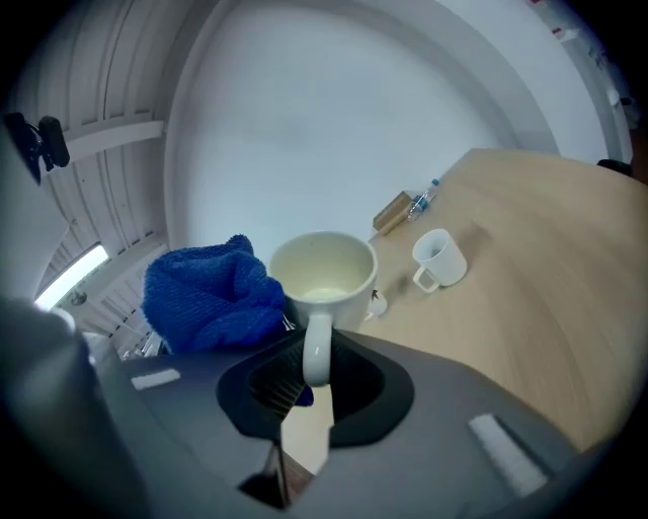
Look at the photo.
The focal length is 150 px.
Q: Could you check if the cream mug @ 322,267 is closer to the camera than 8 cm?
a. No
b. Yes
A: a
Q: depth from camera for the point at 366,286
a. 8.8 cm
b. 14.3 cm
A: a
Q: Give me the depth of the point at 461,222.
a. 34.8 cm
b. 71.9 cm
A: a
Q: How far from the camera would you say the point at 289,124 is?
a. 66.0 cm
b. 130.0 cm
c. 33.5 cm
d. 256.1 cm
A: a
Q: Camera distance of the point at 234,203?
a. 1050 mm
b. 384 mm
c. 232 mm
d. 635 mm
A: a
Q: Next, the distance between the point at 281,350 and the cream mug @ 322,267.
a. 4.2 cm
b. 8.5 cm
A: b
